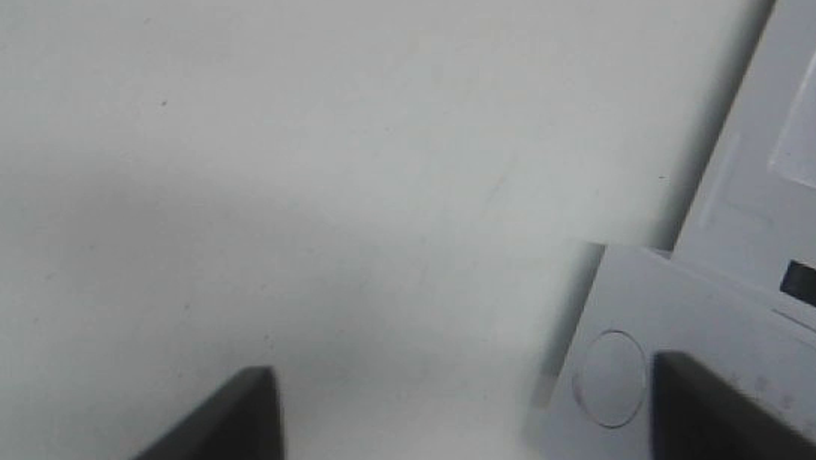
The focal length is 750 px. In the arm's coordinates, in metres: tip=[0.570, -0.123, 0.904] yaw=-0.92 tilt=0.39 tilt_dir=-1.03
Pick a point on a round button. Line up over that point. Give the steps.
Round button: at (610, 379)
Spot straight below the gripper: (276, 147)
Gap right in the picture ≈ 0.110 m
Gap up in the picture ≈ -0.091 m
Picture right, in the arm's axes = (cos(yaw), sin(yaw)) = (cos(-0.92), sin(-0.92)) = (0.606, -0.796)
Picture up, in the arm's axes = (-sin(yaw), cos(yaw)) = (0.796, 0.606)
Move = gap right · picture right + gap up · picture up = 0.110 · (0.606, -0.796) + (-0.091) · (0.796, 0.606) = (-0.006, -0.143) m
Target = tip + move = (0.570, -0.123) + (-0.006, -0.143) = (0.564, -0.266) m
Distance to move = √((-0.006)² + (-0.143)²) = 0.143 m
Already lined up (within 0.02 m)? 0.143 ≥ 0.02, so no
